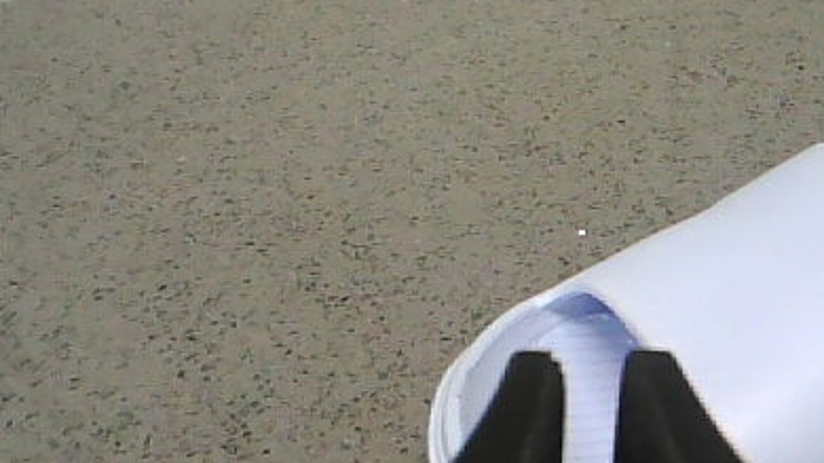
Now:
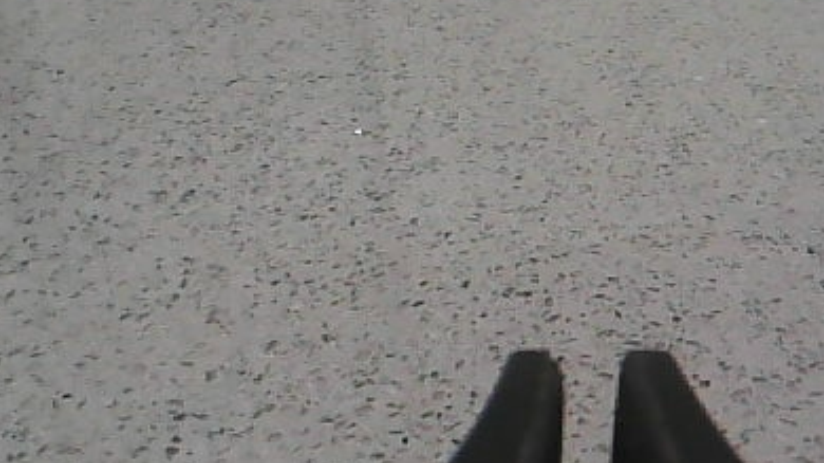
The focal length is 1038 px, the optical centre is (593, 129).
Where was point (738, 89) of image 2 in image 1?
[309, 312]
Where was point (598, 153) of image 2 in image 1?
out of view
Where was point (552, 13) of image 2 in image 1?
[93, 239]
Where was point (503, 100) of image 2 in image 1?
[27, 412]
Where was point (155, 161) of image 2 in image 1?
out of view
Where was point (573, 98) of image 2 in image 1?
[115, 382]
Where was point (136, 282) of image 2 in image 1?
out of view
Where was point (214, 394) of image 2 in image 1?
out of view
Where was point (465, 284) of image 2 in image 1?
out of view
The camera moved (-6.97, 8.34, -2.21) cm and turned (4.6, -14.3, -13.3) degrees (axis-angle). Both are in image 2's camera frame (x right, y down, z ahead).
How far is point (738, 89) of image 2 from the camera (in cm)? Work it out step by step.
Match in image 1: (309, 312)
Lens distortion: small
With the camera's turn undone = (309, 312) rotated by (-4.6, 14.3, 13.3) degrees = (528, 350)
Disparity in y = 350 - 89 = 261 px
Pixels from centre = 350 - 129 = 221 px
Depth = (focal length × move down - pixels from centre × move ahead) / disparity = (1038 × 8.34 - 221 × (-2.21)) / 261 = (8656.92 - (-488.41)) / 261 = 9145.33 / 261 = 35.0 cm
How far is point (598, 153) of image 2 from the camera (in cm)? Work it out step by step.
Match in image 1: out of view, so can't triangulate
Depth by eye ≈ 31.2 cm
